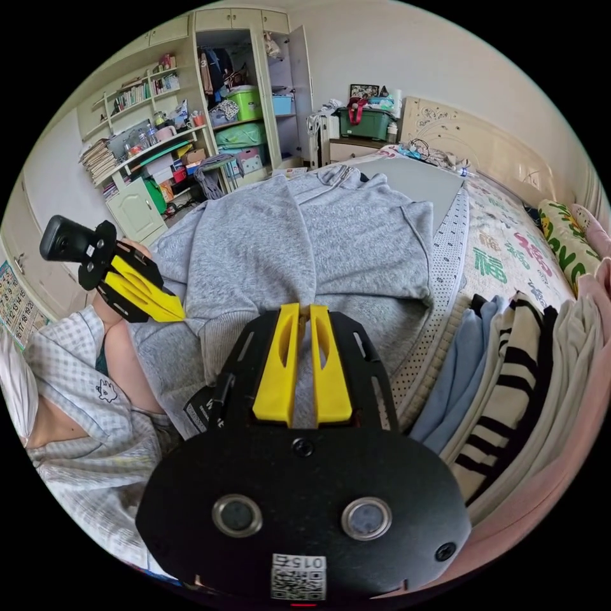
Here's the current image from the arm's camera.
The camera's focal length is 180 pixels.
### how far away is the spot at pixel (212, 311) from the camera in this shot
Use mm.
The depth is 182 mm.

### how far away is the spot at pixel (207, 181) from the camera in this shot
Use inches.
Close to 50.2 in.

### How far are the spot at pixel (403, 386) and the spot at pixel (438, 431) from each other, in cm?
Around 5.9 cm.

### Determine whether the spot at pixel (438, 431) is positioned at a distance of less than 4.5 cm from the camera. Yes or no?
No.

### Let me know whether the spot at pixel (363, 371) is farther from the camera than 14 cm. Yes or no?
No.

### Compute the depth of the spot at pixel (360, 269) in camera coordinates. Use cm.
Depth: 23.1 cm.

